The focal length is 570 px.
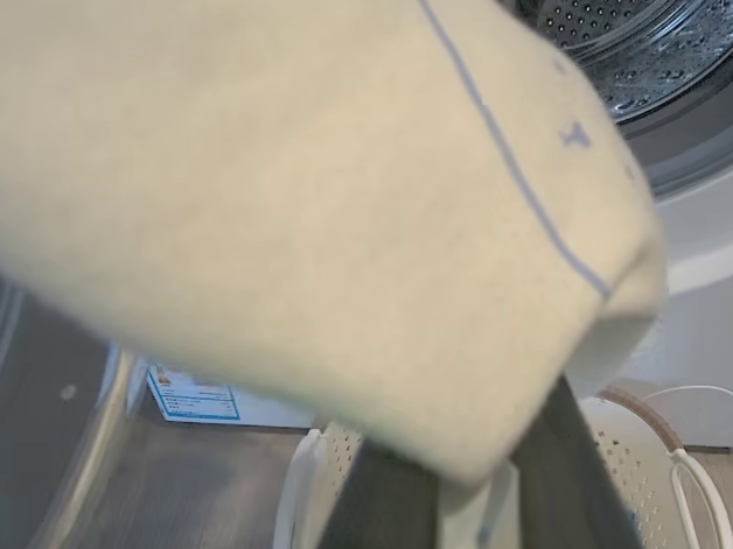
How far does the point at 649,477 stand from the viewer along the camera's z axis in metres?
0.45

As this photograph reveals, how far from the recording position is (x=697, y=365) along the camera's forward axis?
450 mm

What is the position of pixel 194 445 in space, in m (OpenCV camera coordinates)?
(-0.161, 0.164, 0.612)

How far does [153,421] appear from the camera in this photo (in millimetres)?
633

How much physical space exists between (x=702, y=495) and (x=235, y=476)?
411 mm

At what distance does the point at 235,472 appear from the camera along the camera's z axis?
59.3 centimetres

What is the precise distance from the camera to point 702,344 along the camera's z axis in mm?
428

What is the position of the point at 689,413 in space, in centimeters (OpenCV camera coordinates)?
(30.2, 13.5, 50.8)

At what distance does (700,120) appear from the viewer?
33.1 centimetres

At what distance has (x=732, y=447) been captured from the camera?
555 millimetres

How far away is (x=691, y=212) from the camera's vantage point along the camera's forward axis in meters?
0.36

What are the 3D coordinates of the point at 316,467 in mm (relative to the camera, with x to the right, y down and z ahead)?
(-34, 144, 459)

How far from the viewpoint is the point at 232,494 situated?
57.8 cm
